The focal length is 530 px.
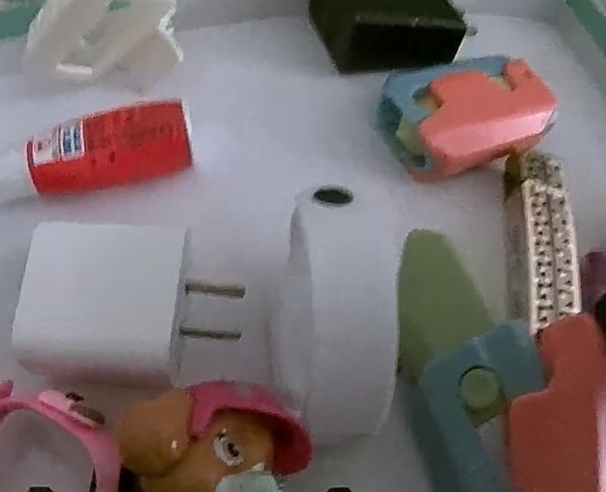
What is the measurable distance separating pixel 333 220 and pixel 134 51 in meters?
0.113

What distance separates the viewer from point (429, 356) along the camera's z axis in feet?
0.451

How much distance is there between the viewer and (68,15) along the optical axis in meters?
0.152

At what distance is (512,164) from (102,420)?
6.25 inches

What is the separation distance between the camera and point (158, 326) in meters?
0.121

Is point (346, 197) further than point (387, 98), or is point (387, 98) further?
point (387, 98)

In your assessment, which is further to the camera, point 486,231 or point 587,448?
point 486,231

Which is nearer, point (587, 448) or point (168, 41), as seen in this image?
point (587, 448)

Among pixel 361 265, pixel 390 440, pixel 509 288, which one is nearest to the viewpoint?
pixel 361 265

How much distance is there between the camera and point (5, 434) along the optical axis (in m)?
0.128

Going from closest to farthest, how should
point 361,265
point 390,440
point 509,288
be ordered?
point 361,265, point 390,440, point 509,288

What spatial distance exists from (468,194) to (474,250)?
0.022m

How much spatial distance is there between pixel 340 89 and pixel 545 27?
0.135 m

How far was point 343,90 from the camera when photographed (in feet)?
0.647

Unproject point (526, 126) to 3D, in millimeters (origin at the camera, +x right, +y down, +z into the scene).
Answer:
(82, -46, 178)

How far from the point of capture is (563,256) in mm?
158

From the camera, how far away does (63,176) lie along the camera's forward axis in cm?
15.1

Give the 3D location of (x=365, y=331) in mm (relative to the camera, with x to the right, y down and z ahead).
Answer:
(13, 17, 107)

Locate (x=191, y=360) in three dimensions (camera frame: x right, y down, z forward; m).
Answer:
(-0.031, 0.032, 0.143)

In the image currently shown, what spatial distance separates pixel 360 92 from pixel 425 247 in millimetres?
78

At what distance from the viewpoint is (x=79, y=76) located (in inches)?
7.08

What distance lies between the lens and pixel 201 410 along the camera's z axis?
4.17 inches

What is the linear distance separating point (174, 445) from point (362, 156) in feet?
0.394
